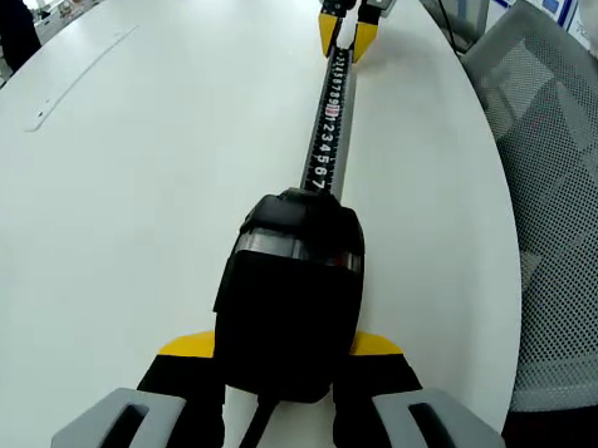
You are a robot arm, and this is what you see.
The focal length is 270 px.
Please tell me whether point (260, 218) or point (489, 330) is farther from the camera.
Point (489, 330)

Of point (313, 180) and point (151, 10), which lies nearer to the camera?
Point (313, 180)

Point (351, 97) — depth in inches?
About 9.0 inches

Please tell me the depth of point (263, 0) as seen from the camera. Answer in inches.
About 14.8 inches

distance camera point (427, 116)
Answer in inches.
About 9.3 inches

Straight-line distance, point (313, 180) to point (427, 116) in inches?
About 6.2 inches

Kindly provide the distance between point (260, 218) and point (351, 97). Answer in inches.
About 7.9 inches

